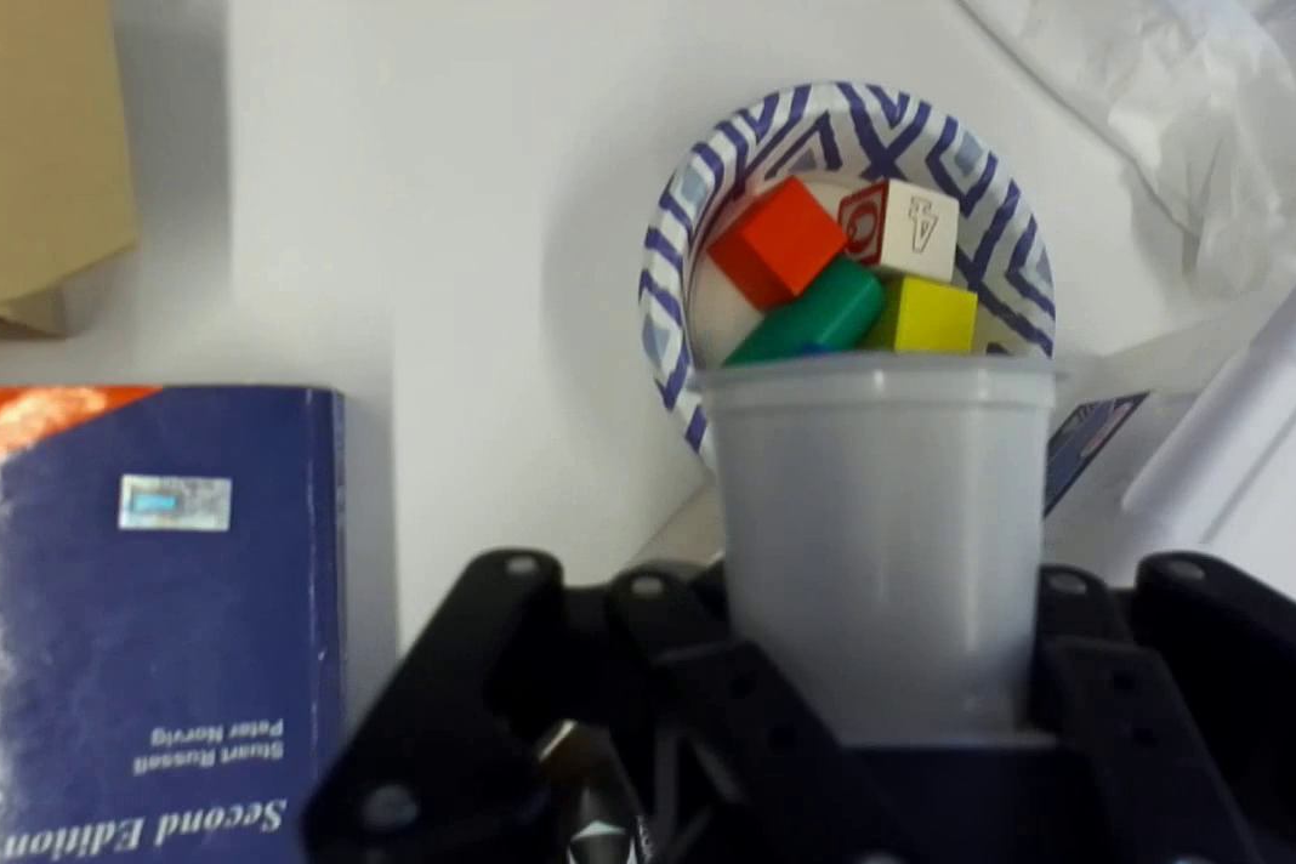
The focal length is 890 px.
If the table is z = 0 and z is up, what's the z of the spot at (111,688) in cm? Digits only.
4.9
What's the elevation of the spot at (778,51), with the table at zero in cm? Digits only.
0.0
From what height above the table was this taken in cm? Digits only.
30.1
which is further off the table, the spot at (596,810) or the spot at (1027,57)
spot at (596,810)
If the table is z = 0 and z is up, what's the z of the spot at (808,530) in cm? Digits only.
19.4
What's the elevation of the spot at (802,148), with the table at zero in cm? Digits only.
2.1
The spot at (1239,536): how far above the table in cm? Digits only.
12.0
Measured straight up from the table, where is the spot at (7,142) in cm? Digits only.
6.5
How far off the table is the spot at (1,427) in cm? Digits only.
4.9
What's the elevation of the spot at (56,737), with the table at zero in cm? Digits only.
5.0
